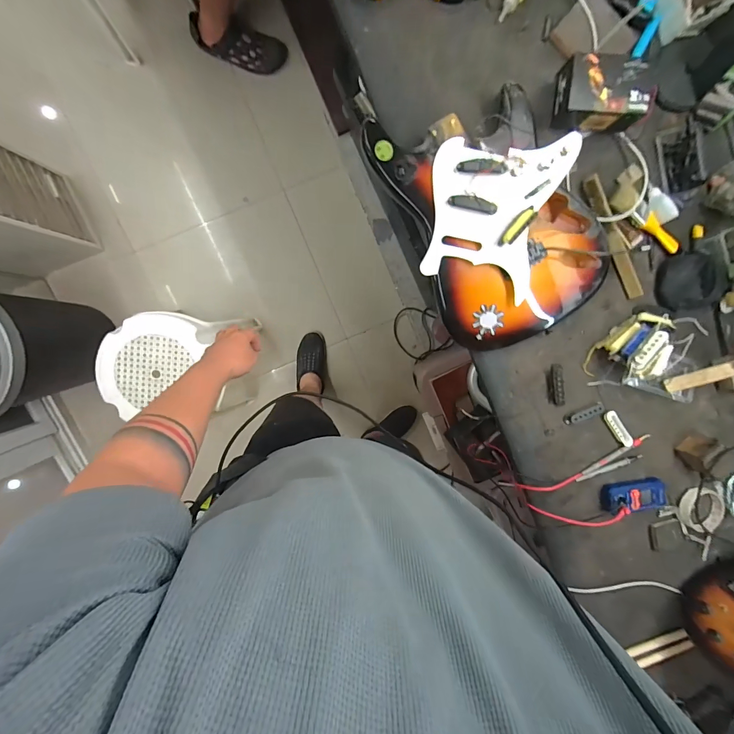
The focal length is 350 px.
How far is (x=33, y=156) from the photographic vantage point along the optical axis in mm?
1537

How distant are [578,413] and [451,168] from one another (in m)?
0.511

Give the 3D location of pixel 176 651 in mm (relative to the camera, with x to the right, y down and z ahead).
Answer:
(-77, 116, 144)

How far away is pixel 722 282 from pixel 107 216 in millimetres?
1723

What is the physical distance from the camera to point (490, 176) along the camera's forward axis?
57.9cm

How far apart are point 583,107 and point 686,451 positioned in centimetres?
65.6

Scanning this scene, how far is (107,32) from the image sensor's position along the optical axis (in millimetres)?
1145

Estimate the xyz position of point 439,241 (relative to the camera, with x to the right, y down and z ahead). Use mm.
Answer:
(121, -209, 590)

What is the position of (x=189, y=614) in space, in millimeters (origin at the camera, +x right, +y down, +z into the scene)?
(-80, 111, 159)

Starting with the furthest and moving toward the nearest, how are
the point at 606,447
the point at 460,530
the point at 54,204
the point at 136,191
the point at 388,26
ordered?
the point at 136,191 > the point at 54,204 > the point at 606,447 > the point at 388,26 > the point at 460,530

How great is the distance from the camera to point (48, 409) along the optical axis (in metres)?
1.294

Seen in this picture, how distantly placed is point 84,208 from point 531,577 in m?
1.656

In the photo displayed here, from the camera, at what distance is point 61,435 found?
130.4 centimetres

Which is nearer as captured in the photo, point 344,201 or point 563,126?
point 563,126

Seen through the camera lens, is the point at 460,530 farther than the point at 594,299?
No

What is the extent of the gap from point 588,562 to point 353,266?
116.0 centimetres

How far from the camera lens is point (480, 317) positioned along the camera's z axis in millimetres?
620

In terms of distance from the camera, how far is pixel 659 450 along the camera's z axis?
2.372 ft

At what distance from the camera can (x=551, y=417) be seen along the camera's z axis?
27.63 inches

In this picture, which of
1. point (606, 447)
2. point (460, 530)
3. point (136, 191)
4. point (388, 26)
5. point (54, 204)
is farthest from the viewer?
point (136, 191)

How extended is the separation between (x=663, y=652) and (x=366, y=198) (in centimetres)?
150.0

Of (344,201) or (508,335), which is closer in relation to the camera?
(508,335)

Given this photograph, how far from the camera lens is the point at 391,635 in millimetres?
199
